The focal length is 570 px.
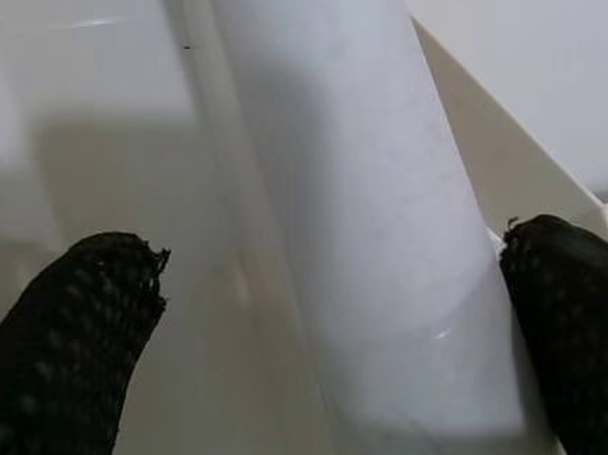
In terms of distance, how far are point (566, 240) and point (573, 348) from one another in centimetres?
1.7

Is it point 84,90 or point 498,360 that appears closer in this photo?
point 498,360

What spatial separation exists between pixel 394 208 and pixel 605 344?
3.1cm

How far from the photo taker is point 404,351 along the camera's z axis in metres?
0.077

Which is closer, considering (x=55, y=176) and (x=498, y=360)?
(x=498, y=360)

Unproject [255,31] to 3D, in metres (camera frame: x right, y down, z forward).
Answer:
(-0.008, -0.032, 0.089)

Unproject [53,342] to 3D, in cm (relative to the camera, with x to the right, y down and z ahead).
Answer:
(-2.9, 1.3, 6.4)

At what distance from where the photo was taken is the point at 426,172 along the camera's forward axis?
8.3cm

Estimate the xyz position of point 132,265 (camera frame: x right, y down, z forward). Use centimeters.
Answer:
(-2.7, 0.6, 8.6)

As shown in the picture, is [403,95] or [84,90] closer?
[403,95]

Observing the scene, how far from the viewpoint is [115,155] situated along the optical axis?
0.130 meters

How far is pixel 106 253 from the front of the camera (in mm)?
82

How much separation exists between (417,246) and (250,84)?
38 mm

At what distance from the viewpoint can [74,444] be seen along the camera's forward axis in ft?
0.209

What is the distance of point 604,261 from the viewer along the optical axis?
0.256 feet

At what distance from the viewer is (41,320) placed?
6.6 cm

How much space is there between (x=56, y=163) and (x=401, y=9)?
0.271 feet

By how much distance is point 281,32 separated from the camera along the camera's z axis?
0.285 ft

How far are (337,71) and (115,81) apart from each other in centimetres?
7.2

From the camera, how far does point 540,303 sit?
0.080 m
